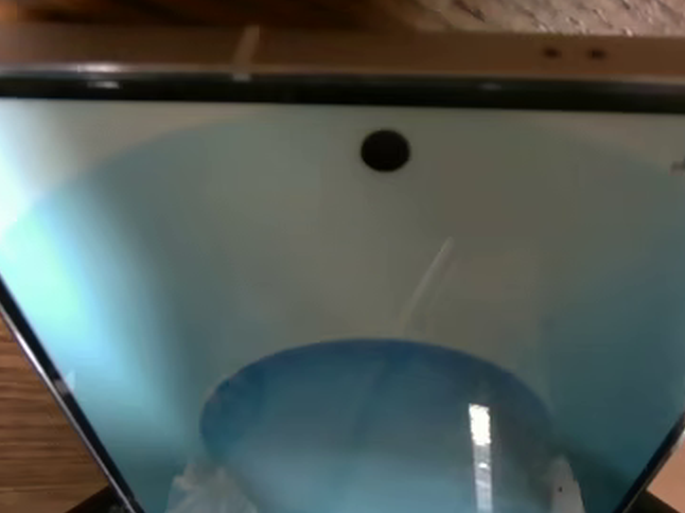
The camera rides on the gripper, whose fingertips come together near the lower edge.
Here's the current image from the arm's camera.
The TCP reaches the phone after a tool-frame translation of 2 millimetres right, 51 millimetres up and 22 millimetres back.
